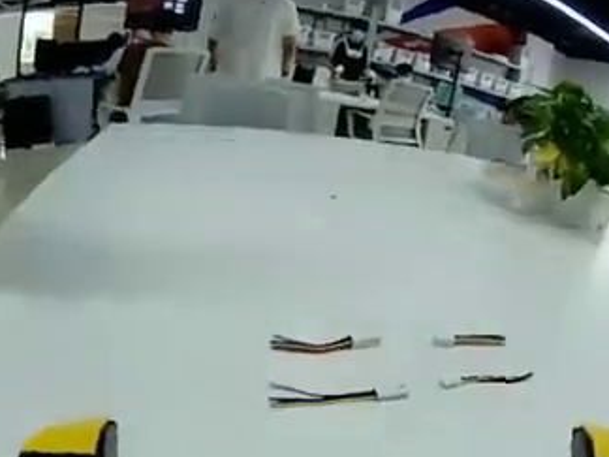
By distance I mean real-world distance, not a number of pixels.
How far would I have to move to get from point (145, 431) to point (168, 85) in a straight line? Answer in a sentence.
A string stretched from point (145, 431) to point (168, 85) would measure 82.5 inches.
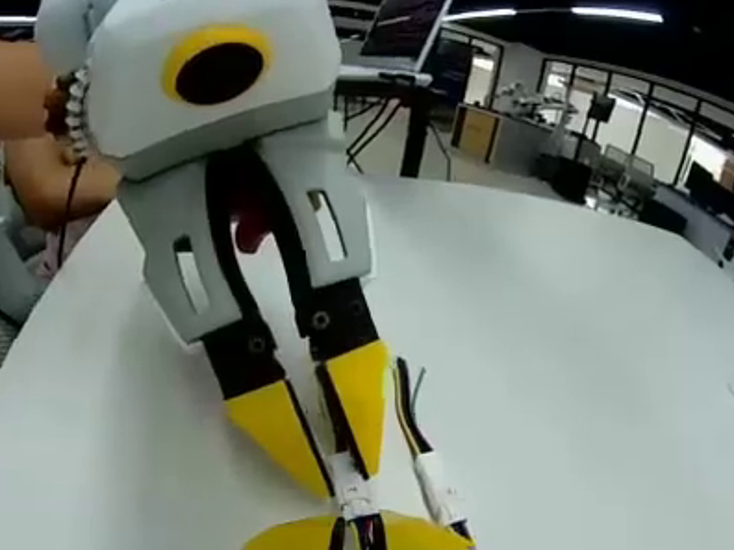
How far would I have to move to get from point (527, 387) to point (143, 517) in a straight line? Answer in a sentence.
A string stretched from point (527, 387) to point (143, 517) would measure 8.2 inches.
